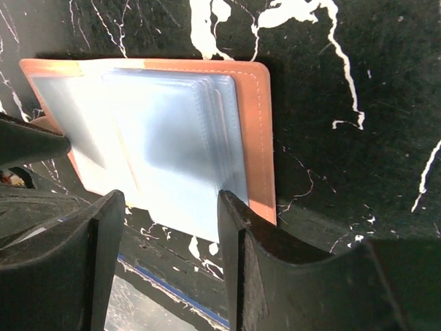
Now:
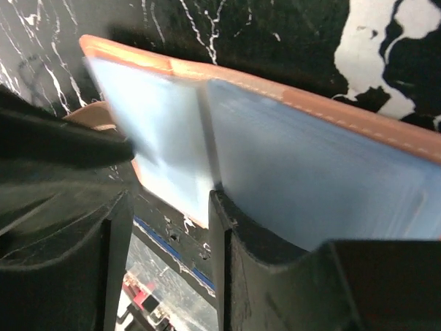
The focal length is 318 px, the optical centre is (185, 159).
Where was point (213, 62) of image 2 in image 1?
[124, 55]
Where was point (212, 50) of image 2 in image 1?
[122, 46]
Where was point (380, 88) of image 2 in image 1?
[217, 53]
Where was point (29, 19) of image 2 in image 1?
out of view
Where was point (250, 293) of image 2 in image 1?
on the gripper
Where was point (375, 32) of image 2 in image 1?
[206, 20]
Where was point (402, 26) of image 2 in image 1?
[216, 15]
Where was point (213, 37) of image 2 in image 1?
[121, 37]
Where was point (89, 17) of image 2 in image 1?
[29, 36]
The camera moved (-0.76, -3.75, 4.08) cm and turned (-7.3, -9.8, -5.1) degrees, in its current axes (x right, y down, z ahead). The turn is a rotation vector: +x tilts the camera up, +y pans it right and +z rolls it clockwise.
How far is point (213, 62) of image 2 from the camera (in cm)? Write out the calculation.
Same point in image 1: (124, 55)
Lens distortion: small
With the camera's turn undone = (124, 55) rotated by (7.3, 9.8, 5.1) degrees = (189, 7)
Shift in y = 7 - 62 = -55 px
Pixels from centre = 7 - 159 = -152 px
Depth = (focal length * move down - pixels from centre * move ahead) / shift = (318 * (-3.75) - (-152) * 4.08) / (-55) = (-1192.5 - (-620.16)) / (-55) = -572.34 / (-55) = 10.4 cm
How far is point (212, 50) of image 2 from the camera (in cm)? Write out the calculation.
Same point in image 1: (122, 46)
Lens distortion: small
With the camera's turn undone = (122, 46) rotated by (7.3, 9.8, 5.1) degrees = (188, -3)
Shift in y = -3 - 50 = -53 px
Pixels from centre = -3 - 159 = -162 px
Depth = (focal length * move down - pixels from centre * move ahead) / shift = (318 * (-3.75) - (-162) * 4.08) / (-53) = (-1192.5 - (-660.96)) / (-53) = -531.54 / (-53) = 10.0 cm
